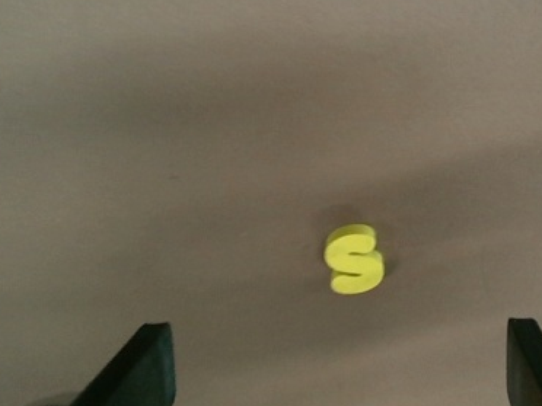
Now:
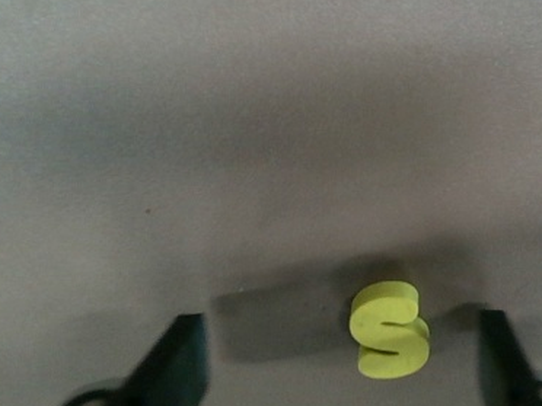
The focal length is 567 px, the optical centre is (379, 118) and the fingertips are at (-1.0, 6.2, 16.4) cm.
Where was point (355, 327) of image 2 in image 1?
[329, 257]
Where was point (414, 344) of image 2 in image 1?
[373, 267]
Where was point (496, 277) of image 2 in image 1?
[431, 216]
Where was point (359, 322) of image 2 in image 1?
[332, 253]
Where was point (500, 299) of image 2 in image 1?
[435, 232]
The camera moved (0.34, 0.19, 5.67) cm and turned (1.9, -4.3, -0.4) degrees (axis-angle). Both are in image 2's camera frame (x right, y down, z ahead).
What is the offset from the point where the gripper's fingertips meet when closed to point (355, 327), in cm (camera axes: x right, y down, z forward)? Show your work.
Match in image 1: (329, 257)
Lens distortion: small
With the camera's turn undone = (329, 257) rotated by (-1.9, 4.3, 0.4) degrees = (370, 276)
Parallax in y = 276 - 327 = -51 px
Pixels from centre = 276 - 118 = 158 px
Depth = (focal length · move down - pixels from centre · move ahead) / parallax = (567 · 0.19 - 158 · 5.67) / (-51) = (107.73 - 895.86) / (-51) = -788.13 / (-51) = 15.5 cm
Right of the camera = (x - centre x) · depth / focal length = (355 - 379) · 15.5 / 567 = -0.7 cm
Down from the camera = (y - centre y) · depth / focal length = (327 - 118) · 15.5 / 567 = 5.7 cm
Offset = (right, down, depth) - fingertips = (-0.7, 5.7, 15.5) - (-1.0, 6.2, 16.4) = (0.3, -0.5, -0.9) cm
Is that point where the fingertips would close? yes
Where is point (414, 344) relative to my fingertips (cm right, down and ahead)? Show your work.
Match in image 1: (373, 267)
Lens distortion: small
With the camera's turn undone = (373, 267) rotated by (-1.9, 4.3, 0.4) degrees = (415, 288)
Parallax in y = 288 - 344 = -56 px
Pixels from centre = 288 - 118 = 170 px
Depth = (focal length · move down - pixels from centre · move ahead) / parallax = (567 · 0.19 - 170 · 5.67) / (-56) = (107.73 - 963.9) / (-56) = -856.17 / (-56) = 15.3 cm
Right of the camera = (x - centre x) · depth / focal length = (414 - 379) · 15.3 / 567 = 0.9 cm
Down from the camera = (y - centre y) · depth / focal length = (344 - 118) · 15.3 / 567 = 6.1 cm
Offset = (right, down, depth) - fingertips = (0.9, 6.1, 15.3) - (-1.0, 6.2, 16.4) = (1.9, -0.1, -1.1) cm
Is that point where the fingertips would close? maybe
